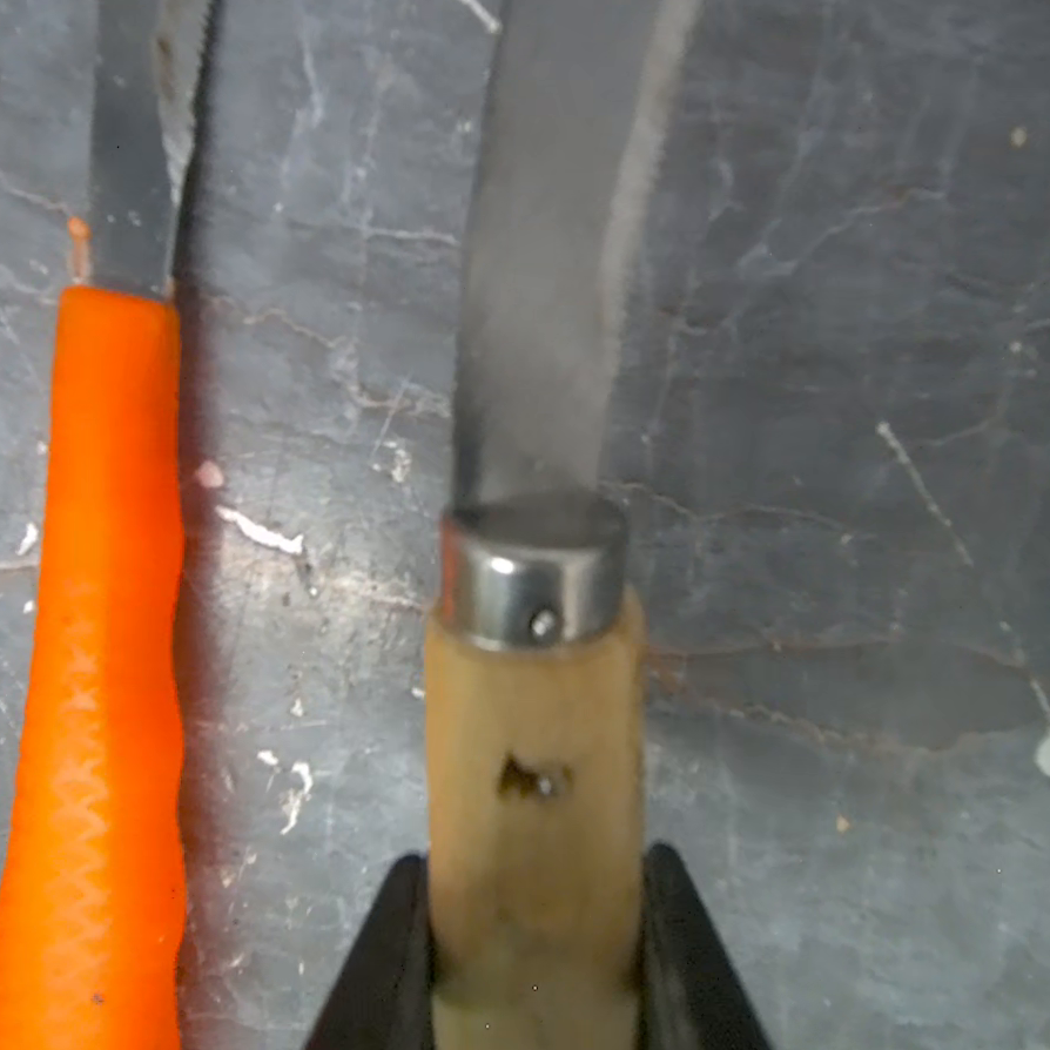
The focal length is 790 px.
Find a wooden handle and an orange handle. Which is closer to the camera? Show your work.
Wooden handle: pixel (527, 718), depth ≈ 6.5 cm
Orange handle: pixel (89, 919), depth ≈ 11.1 cm
Compare the depths: 6.5 < 11.1
Closer to the camera: wooden handle
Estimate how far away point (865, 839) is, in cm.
12.2
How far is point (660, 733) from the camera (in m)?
0.120
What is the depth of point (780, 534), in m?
0.112
